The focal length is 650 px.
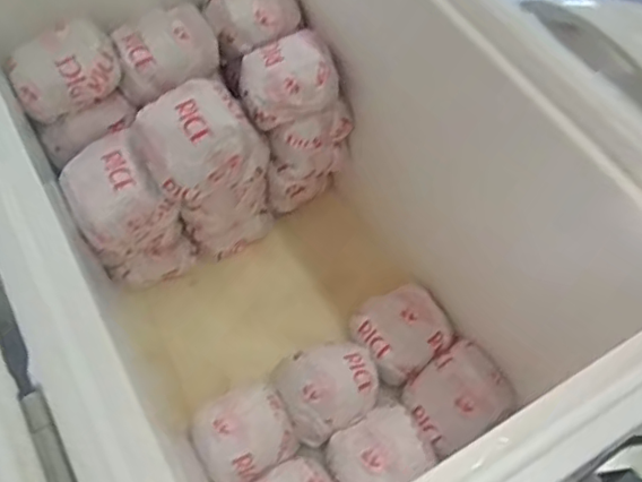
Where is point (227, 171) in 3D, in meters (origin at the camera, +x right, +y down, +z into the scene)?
(-0.070, -0.052, 0.482)

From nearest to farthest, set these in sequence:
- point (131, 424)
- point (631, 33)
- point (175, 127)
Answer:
point (131, 424) → point (175, 127) → point (631, 33)

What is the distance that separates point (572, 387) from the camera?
277 mm

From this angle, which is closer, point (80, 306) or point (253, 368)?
point (80, 306)

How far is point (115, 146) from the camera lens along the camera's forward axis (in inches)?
19.35

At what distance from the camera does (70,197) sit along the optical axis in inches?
19.13

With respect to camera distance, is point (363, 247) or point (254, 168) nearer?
point (254, 168)

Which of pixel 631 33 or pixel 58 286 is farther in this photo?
pixel 631 33

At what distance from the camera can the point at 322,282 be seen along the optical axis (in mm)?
612

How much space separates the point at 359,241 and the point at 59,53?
0.30 metres

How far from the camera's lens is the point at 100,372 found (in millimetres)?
262

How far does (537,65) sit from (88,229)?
0.34 m

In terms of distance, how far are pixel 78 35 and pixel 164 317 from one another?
254mm

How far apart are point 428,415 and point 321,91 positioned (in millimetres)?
272

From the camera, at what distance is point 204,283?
0.62m

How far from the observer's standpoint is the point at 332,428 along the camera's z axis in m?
0.51

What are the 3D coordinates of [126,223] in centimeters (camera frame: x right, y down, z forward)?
(-14.8, -1.3, 48.9)

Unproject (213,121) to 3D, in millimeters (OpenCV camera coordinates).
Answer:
(-78, -86, 466)

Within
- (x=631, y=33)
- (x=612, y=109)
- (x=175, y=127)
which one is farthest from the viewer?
(x=631, y=33)

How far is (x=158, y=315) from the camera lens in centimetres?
59.4

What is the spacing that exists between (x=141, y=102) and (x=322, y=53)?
150 mm

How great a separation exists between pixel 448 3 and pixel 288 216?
0.31 m

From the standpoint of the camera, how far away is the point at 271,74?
50.3 centimetres
